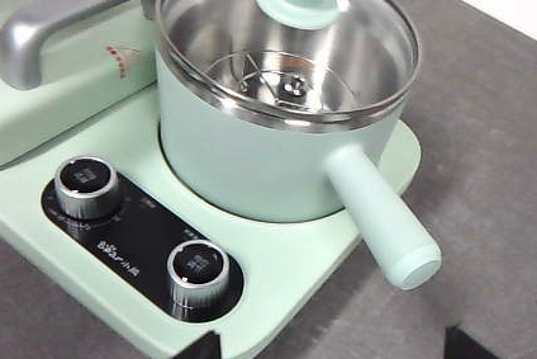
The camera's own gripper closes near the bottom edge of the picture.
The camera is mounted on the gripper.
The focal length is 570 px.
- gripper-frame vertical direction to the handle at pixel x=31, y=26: up
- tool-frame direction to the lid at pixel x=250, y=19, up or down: up
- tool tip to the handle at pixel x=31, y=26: 29.2 cm
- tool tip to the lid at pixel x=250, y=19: 29.8 cm
